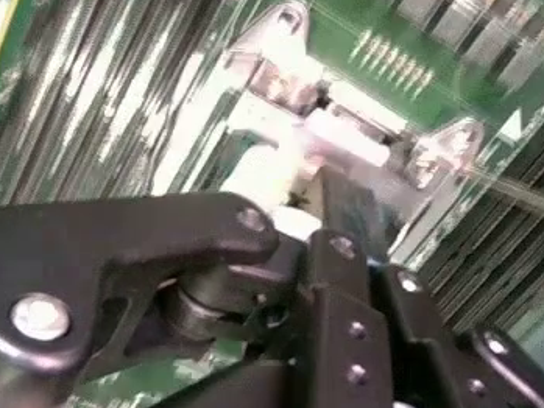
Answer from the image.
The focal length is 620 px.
Which is nearer to the camera, would you say: the point at 64,388 or the point at 128,332? Answer: point at 64,388
How far from the camera would you say the point at 176,196 is in centimetres? Digits only. Answer: 11.0
Need depth of the point at 385,21 from the camera. Report lengths in centimetres. Digits only. Answer: 15.3
Range to the point at 275,307 in centimetres? Digits only. Answer: 11.3
For this image, determine the depth of the point at 201,368. Report lengths in centimetres. Digits only. Answer: 20.4
What's the camera depth reading for the point at 368,259 in centimetres? Digits only. Answer: 12.9
Could you tell me how far apart the point at 64,388 and the point at 275,307 really are in centimetres? Digits only. Answer: 5.1
how far apart the point at 201,368 and the point at 368,259
Report lengths in centimetres. Digits only. Answer: 9.7
